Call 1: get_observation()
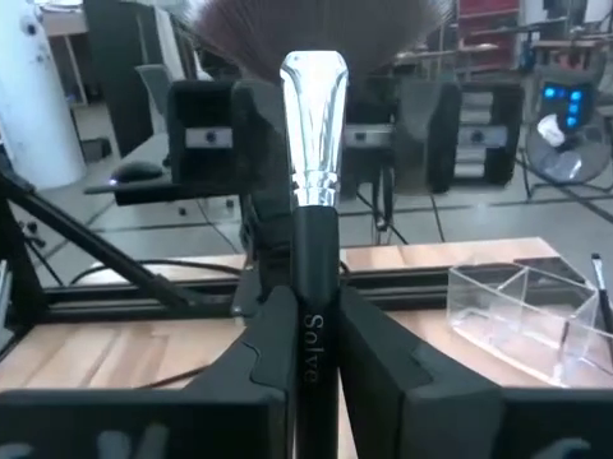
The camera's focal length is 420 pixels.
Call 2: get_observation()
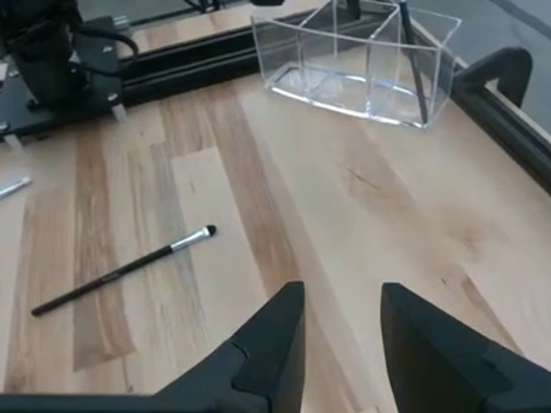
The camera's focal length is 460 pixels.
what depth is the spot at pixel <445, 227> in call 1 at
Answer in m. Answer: 2.71 m
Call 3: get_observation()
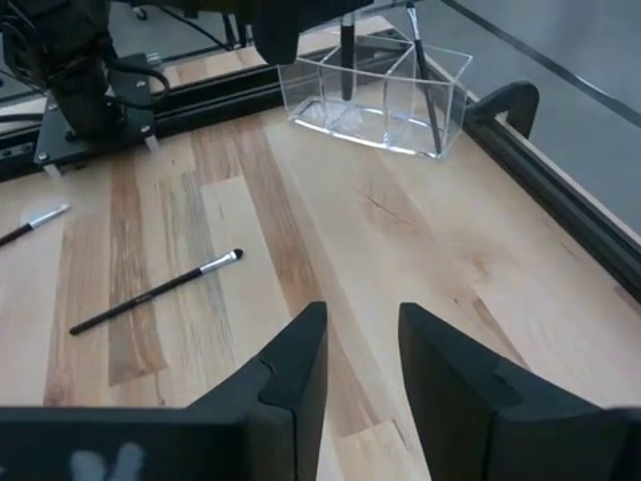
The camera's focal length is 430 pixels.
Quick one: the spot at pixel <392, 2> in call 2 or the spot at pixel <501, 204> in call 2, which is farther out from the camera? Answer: the spot at pixel <392, 2> in call 2
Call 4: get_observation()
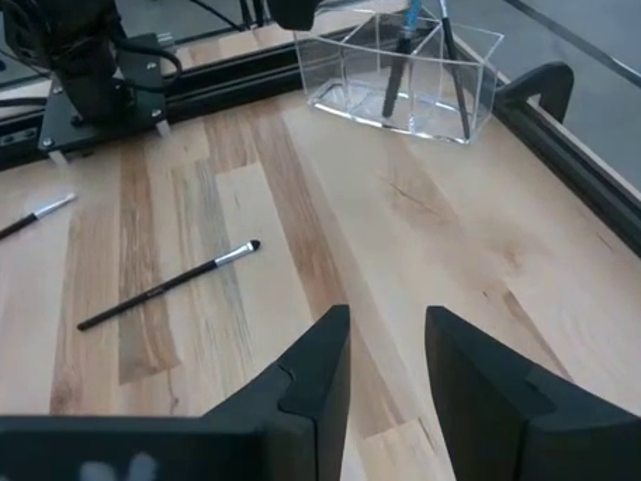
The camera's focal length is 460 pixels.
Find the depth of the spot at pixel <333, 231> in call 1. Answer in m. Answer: 0.10 m
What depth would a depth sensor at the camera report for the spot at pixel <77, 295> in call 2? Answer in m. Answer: 0.33 m
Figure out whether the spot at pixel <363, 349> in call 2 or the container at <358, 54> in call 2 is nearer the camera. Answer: the spot at pixel <363, 349> in call 2
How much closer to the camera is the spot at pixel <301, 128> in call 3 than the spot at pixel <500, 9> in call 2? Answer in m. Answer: 1.82 m
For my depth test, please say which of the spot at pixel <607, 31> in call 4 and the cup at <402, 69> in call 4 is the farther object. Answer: the spot at pixel <607, 31> in call 4
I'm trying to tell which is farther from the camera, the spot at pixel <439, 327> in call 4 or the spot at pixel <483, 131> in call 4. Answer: the spot at pixel <483, 131> in call 4
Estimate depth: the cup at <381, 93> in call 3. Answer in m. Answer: 0.40 m
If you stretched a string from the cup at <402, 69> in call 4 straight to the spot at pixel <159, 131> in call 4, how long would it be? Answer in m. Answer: 0.25 m
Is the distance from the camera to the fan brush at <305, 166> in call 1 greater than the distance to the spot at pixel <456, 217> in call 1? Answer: nope
